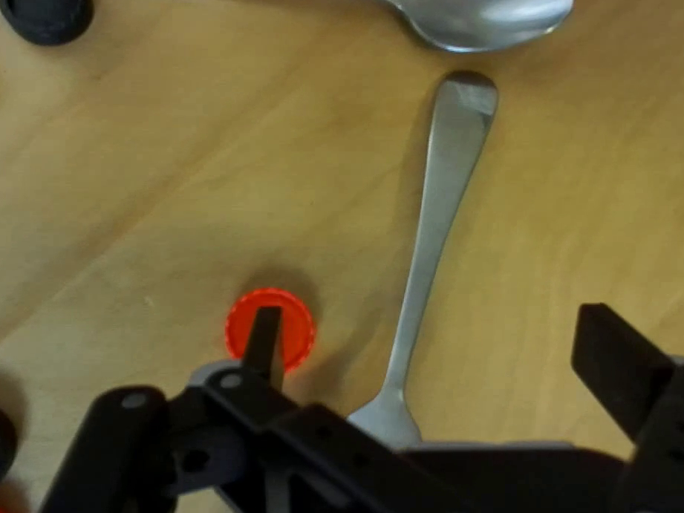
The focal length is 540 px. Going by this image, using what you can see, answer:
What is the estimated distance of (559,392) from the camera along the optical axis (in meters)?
0.209

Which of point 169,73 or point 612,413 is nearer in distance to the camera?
point 612,413

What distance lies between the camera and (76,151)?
198 mm

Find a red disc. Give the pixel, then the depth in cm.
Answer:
[299,329], 19.4 cm

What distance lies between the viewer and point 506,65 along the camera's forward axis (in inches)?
9.10

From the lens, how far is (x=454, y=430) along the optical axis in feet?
0.660

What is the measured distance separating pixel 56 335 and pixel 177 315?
4.1 cm

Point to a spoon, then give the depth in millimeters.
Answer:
(483, 14), 224 millimeters

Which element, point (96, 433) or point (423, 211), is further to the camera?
point (423, 211)

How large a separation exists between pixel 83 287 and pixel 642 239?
0.218 m

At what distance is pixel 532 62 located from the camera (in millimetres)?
233

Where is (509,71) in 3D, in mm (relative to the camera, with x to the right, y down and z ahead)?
(70, -78, 231)

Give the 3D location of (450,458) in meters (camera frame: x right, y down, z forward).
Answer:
(0.018, 0.034, 0.093)

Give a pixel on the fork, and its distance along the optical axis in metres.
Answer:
(422,267), 0.210 metres

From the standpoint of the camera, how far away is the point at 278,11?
0.722 feet

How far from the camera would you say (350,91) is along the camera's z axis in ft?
0.717

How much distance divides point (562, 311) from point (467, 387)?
49mm

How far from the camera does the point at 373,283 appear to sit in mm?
206

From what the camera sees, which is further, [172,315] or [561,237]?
[561,237]

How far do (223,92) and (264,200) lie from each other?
46 millimetres
